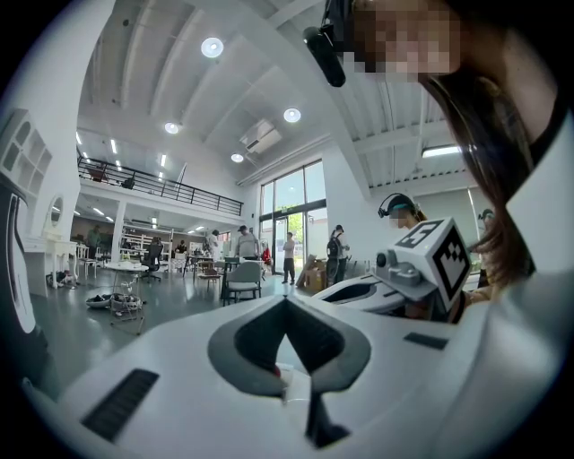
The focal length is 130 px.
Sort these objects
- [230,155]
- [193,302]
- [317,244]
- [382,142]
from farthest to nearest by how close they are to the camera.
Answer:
[230,155], [317,244], [193,302], [382,142]

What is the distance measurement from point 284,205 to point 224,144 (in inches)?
151.84

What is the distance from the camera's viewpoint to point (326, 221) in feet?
13.670

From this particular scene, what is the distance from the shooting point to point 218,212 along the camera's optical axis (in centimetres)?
539.6

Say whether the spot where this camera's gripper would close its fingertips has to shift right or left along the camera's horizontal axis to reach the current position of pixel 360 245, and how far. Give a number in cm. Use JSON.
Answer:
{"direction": "right", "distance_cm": 190.0}

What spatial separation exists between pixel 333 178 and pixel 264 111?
124.17 inches

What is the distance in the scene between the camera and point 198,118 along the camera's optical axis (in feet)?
11.847

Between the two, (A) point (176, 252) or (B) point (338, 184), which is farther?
(A) point (176, 252)

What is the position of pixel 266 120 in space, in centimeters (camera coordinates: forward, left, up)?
(357.7, 61.1, 348.1)

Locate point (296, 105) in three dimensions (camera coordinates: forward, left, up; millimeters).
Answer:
(3244, -316, 3809)

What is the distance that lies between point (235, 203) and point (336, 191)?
15.774 ft

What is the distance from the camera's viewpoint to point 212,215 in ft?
16.917

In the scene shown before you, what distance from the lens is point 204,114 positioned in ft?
11.458

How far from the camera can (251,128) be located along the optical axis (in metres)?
3.829

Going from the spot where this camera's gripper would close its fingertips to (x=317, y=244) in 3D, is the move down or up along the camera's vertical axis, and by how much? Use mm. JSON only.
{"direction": "down", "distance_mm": 415}

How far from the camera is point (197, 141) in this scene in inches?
184.98

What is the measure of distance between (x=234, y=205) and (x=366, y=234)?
18.974 feet

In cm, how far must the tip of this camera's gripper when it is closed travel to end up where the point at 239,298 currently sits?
247.9

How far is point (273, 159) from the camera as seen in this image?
5.132 m

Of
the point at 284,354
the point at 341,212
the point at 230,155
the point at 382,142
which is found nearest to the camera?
the point at 284,354

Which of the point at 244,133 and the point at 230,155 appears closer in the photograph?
the point at 244,133

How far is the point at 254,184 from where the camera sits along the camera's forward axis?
627.7cm

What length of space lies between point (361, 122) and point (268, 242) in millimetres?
4849

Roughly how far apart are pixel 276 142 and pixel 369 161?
12.754ft

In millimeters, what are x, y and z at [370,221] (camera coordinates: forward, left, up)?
(3123, -2173, 203)

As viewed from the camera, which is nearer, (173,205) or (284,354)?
(284,354)

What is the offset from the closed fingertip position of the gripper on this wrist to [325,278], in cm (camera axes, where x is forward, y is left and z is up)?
(298.8, -93.9, -113.0)
